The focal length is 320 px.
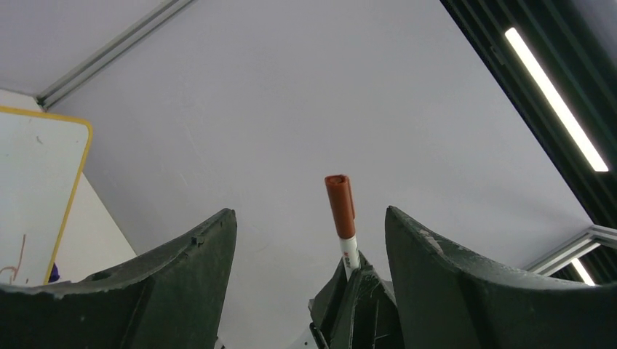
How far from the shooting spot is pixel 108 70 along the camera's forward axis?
78.8 cm

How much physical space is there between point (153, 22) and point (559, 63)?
7.406 feet

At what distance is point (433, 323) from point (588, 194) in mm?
3073

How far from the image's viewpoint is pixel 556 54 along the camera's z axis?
1893 mm

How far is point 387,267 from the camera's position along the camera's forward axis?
29.85 inches

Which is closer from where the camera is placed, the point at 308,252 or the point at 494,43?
the point at 308,252

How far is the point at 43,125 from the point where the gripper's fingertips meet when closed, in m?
0.385

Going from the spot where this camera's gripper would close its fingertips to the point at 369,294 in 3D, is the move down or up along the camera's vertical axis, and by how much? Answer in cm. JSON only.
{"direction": "down", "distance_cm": 5.9}

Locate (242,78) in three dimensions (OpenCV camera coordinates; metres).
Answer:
(-0.174, -0.239, 0.769)

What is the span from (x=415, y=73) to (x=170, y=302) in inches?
30.24

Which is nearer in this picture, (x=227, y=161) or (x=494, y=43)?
(x=227, y=161)

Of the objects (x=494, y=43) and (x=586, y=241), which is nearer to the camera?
(x=586, y=241)

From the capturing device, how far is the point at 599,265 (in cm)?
286.5

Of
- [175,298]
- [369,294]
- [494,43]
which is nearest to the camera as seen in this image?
[175,298]

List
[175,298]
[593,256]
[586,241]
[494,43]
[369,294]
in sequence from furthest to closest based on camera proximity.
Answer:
[593,256] > [494,43] > [586,241] > [369,294] > [175,298]

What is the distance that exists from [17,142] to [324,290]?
1.207 feet

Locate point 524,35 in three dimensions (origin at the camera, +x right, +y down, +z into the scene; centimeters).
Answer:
(137.9, -91.6, 202.8)

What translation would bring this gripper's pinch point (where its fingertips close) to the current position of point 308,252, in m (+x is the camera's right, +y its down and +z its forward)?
(-0.010, 0.170, 0.622)

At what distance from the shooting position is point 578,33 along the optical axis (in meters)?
1.726

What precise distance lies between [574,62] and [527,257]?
1.757m

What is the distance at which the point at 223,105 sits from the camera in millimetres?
774

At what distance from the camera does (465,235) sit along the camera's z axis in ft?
2.447

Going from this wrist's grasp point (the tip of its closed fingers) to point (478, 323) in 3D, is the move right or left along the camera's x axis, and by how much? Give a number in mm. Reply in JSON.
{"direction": "right", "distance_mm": 36}

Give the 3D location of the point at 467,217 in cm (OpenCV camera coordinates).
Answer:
(36.6, 10.0, 74.4)

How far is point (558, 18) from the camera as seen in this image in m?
1.747

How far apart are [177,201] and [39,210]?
1.276 feet

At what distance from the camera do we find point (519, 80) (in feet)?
7.526
